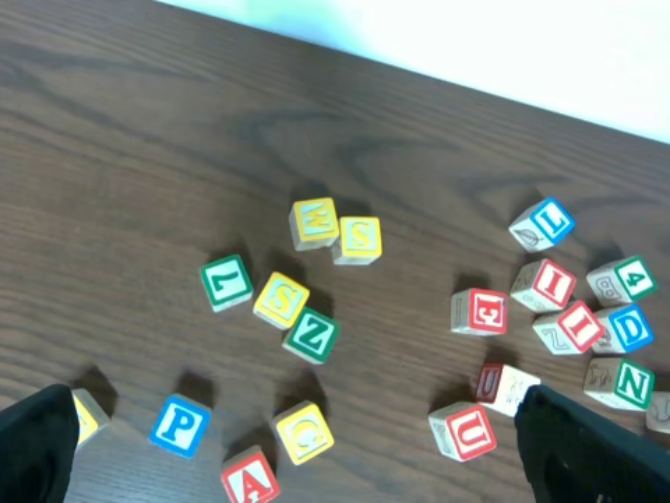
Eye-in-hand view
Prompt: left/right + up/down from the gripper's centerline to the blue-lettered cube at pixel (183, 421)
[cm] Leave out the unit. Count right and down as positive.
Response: -7, 15

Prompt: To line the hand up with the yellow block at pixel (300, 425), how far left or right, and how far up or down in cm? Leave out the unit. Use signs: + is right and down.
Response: 0, 16

